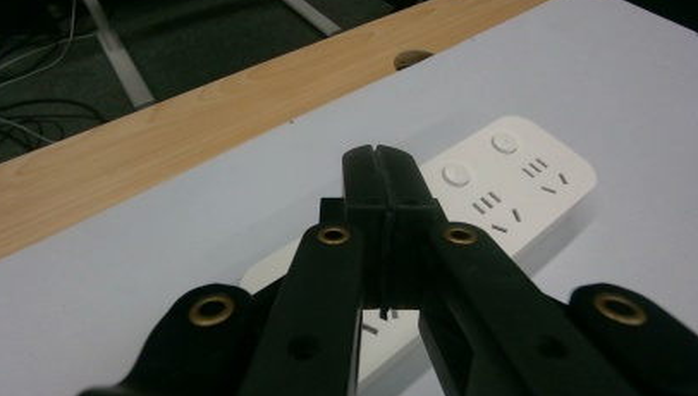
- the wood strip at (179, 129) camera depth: 29 cm
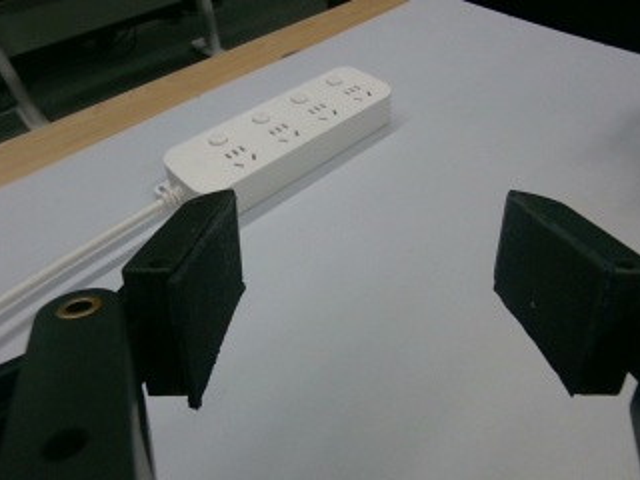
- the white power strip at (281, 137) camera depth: 34 cm
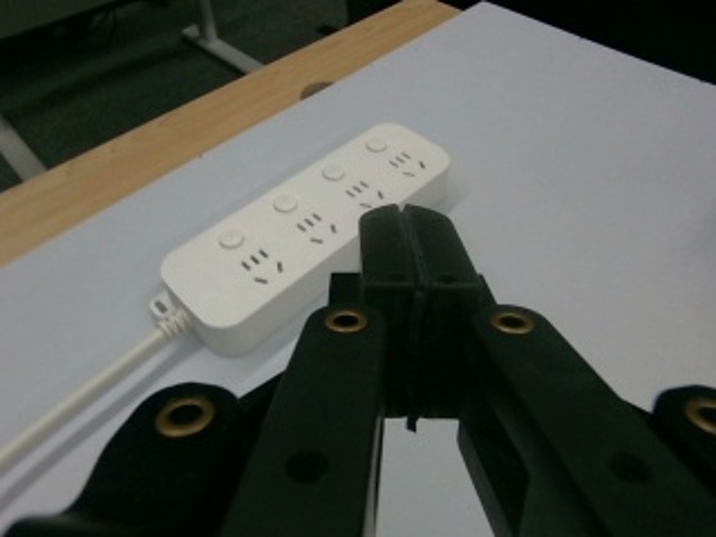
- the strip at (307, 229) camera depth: 30 cm
